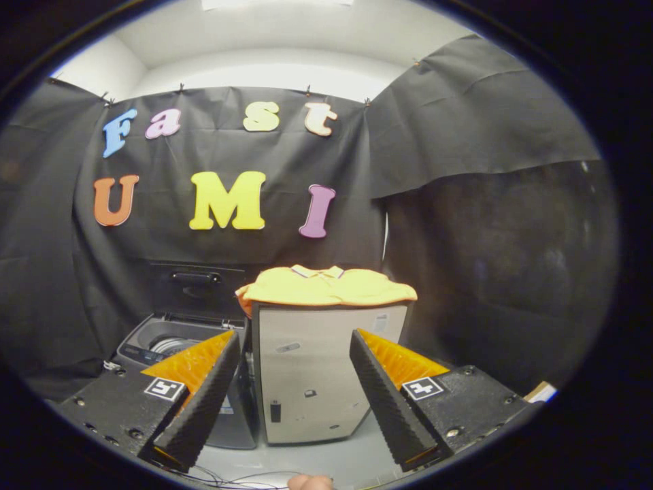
the dark top-loading washing machine near (x=156, y=344) range from camera = 50 cm.
the tall silver-grey cabinet near (x=319, y=371) compared to the spot at pixel (x=164, y=329), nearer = The tall silver-grey cabinet near (x=319, y=371).
range to the folded yellow garment near (x=325, y=286) = 52 cm.
